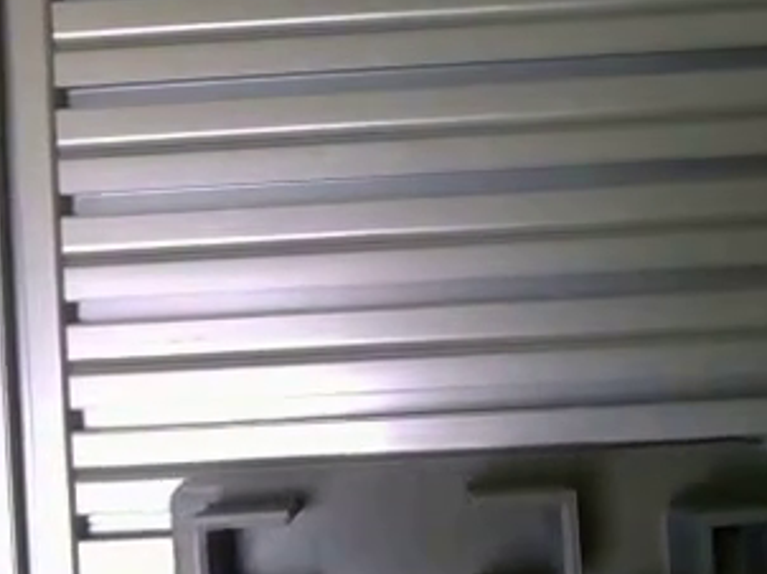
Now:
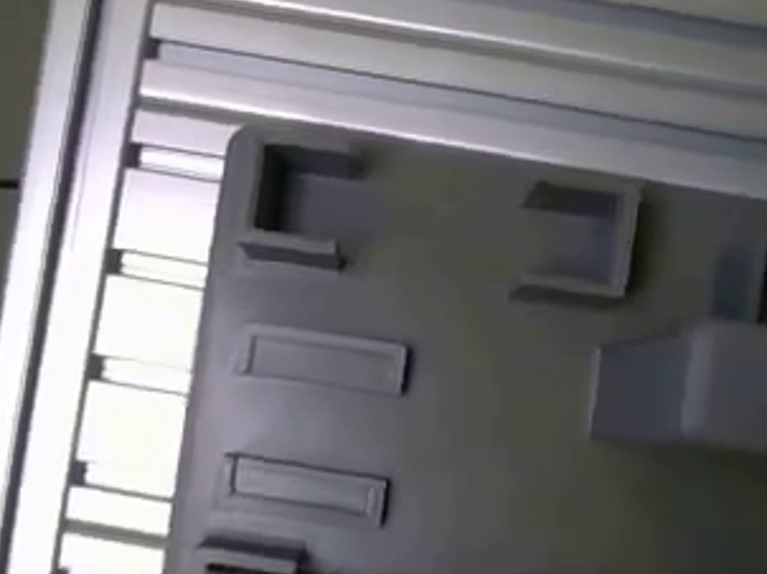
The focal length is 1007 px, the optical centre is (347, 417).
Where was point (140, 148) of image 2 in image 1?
[87, 519]
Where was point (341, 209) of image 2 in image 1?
[292, 549]
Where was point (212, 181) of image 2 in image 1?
[163, 536]
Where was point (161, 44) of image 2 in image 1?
[83, 415]
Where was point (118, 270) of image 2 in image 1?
out of view
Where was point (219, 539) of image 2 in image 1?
out of view
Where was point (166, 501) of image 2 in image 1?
out of view
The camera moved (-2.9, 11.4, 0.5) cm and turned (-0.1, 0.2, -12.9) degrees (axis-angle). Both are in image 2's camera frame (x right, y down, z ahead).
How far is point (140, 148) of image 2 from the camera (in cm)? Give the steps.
Match in image 1: (87, 519)
Lens distortion: small
With the camera's turn undone = (87, 519) rotated by (0.1, -0.2, 12.9) degrees = (67, 456)
Shift in y = 456 - 148 = 308 px
Pixels from centre = 456 - 417 = 39 px
Depth = (focal length * move down - pixels from centre * move ahead) / shift = (1007 * 11.4 - 39 * 0.5) / 308 = (11479.8 - 19.5) / 308 = 11460.3 / 308 = 37.2 cm
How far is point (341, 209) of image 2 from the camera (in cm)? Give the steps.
Match in image 1: (292, 549)
Lens distortion: small
With the camera's turn undone = (292, 549) rotated by (0.1, -0.2, 12.9) degrees = (261, 531)
Shift in y = 531 - 209 = 322 px
Pixels from centre = 531 - 417 = 114 px
Depth = (focal length * move down - pixels from centre * move ahead) / shift = (1007 * 11.4 - 114 * 0.5) / 322 = (11479.8 - 57) / 322 = 11422.8 / 322 = 35.5 cm
